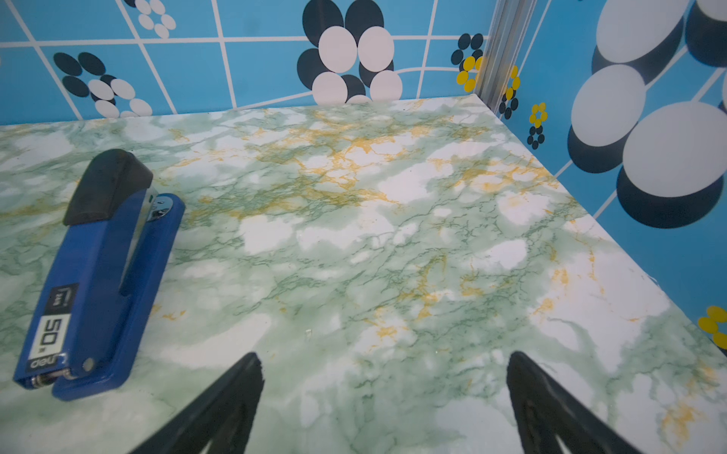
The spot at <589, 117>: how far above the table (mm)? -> 37
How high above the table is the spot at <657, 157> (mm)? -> 43
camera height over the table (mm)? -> 175
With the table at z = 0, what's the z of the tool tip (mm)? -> 71
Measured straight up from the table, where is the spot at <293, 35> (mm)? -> 70
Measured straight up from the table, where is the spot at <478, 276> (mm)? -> 0
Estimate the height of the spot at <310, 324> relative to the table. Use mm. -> 0
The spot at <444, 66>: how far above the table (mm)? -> 28
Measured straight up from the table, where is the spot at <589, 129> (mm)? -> 28
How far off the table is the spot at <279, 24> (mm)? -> 82
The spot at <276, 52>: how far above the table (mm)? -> 52
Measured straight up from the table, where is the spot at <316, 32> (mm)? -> 73
